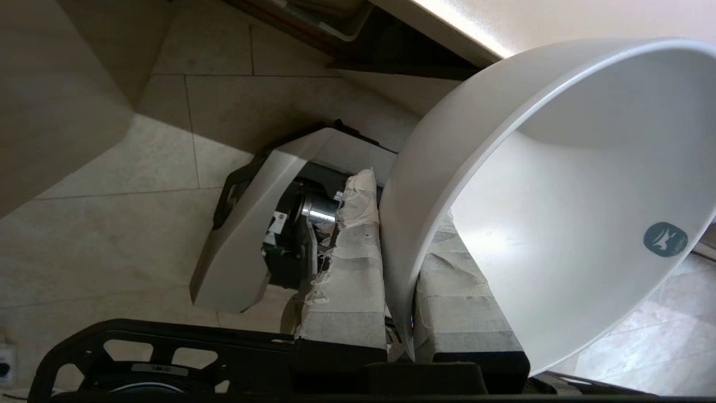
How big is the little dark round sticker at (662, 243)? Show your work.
True size ≈ 1.1 cm
Endpoints: (657, 254), (673, 225)
Apparent size = √((673 - 657)² + (254 - 225)²) = 33 px
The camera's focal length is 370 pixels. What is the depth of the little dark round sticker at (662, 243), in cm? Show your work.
Depth = focal length · true size / apparent size = 370 · 1.1 / 33 = 12.3 cm
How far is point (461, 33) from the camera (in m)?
0.241
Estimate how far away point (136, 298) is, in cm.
117.3
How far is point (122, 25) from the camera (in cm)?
60.9
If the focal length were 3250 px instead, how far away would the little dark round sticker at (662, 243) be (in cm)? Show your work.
Depth = focal length · true size / apparent size = 3250 · 1.1 / 33 = 108.3 cm
